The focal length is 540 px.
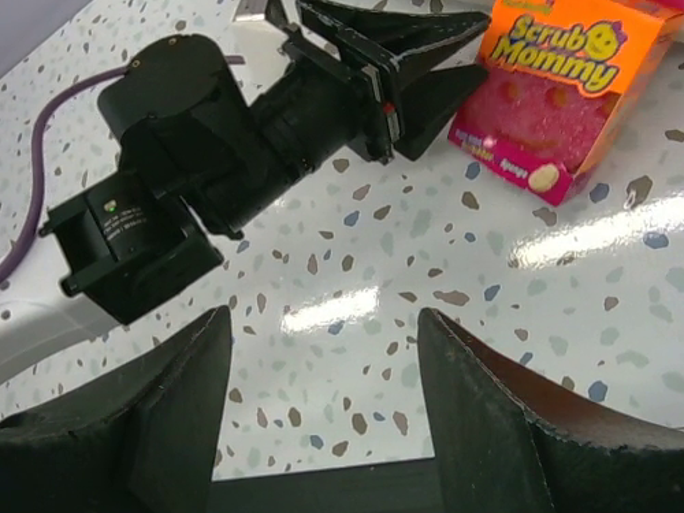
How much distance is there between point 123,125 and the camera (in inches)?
10.05

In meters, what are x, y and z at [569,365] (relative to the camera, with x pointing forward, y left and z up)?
(0.398, -0.167, -0.081)

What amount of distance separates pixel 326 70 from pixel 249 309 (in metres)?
0.304

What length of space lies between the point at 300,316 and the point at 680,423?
0.320 m

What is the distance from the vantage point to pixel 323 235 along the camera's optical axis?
52.6 cm

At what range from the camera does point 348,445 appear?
48.2 cm

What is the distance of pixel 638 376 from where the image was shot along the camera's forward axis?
374 mm

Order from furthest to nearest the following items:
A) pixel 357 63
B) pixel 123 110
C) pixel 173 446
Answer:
pixel 357 63
pixel 123 110
pixel 173 446

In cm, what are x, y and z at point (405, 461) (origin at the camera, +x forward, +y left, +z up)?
(45.3, -5.3, -17.3)

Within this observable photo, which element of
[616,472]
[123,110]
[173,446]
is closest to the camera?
[616,472]

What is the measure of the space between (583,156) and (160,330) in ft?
1.600

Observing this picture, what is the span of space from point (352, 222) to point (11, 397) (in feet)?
2.024

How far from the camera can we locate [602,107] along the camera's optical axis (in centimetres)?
33.1

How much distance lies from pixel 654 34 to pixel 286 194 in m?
0.352

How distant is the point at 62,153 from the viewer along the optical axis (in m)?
0.793

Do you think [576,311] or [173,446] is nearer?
[173,446]

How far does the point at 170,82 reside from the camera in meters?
0.263

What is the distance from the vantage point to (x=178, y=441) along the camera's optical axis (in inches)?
3.80

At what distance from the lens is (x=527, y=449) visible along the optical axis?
0.069m

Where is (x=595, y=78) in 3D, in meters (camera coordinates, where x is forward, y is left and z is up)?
(0.327, -0.154, 0.108)

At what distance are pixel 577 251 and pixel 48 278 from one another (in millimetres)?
359

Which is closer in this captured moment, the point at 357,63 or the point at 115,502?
the point at 115,502

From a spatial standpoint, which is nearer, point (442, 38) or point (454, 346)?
point (454, 346)
